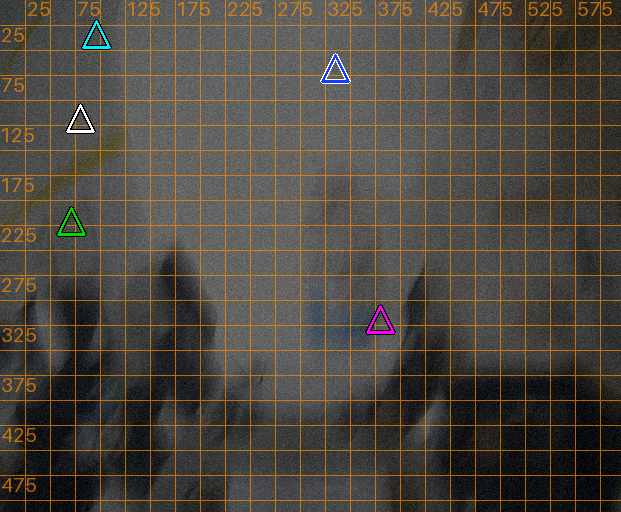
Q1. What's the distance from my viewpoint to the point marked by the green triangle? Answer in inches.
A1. 56.9 inches

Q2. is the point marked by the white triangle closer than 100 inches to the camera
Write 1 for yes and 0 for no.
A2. 1

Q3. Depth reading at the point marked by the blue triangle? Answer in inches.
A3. 8.8 inches

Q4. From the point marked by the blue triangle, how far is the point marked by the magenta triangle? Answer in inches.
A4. 10.3 inches

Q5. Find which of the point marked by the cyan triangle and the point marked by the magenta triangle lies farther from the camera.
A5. The point marked by the cyan triangle

